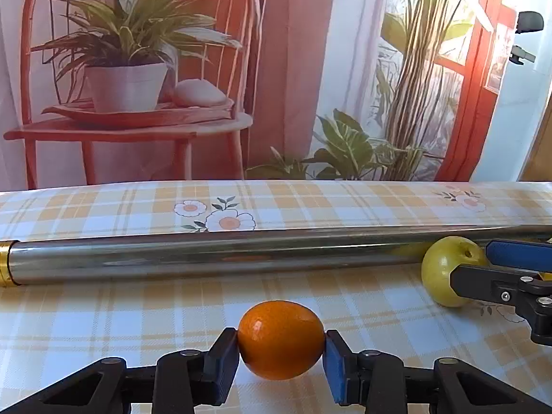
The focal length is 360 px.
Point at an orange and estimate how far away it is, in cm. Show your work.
Pixel: (281, 337)
Edges: (281, 300), (281, 379)
Size in pixels = 379 - 300 = 79 px
Real size: about 3.2 cm
Depth = focal length * real size / size in pixels = 360 * 3.2 / 79 = 14.6 cm
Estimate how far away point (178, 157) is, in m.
0.60
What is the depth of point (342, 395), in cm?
10.2
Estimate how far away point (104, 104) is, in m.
0.52
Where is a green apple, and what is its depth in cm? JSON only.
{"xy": [453, 251], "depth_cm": 21.0}
